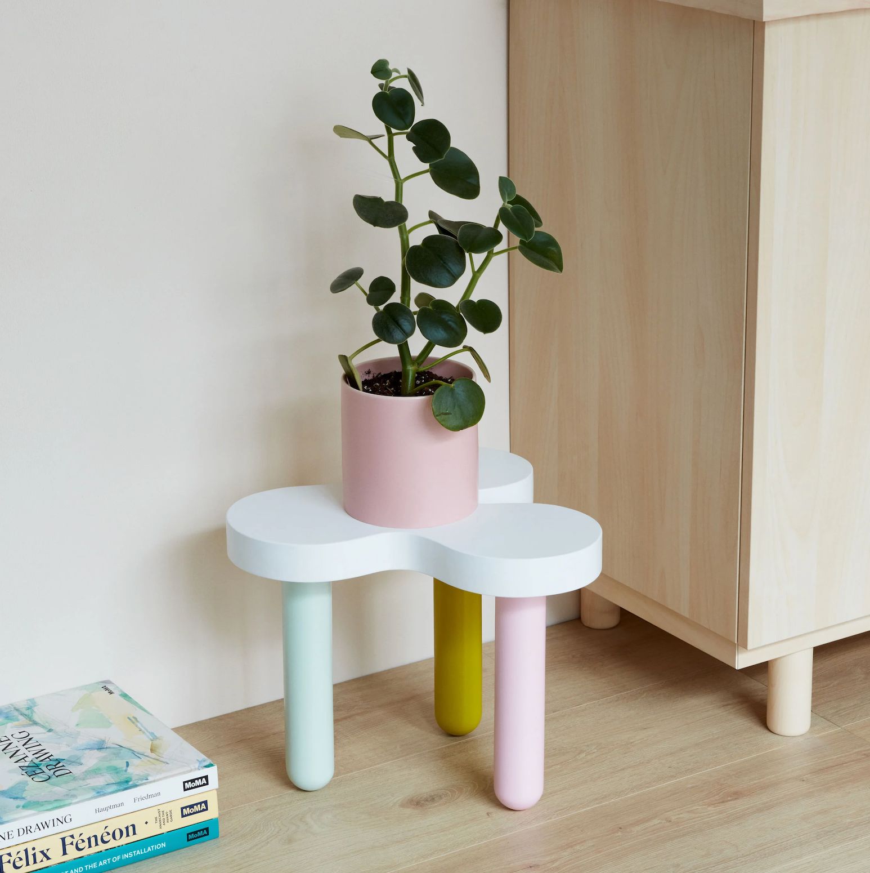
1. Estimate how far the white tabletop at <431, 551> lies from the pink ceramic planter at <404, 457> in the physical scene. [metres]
0.10
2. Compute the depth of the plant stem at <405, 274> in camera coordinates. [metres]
1.67
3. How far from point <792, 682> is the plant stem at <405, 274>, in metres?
0.60
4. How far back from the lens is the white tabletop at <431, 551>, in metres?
1.63
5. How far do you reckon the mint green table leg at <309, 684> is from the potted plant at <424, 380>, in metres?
0.32
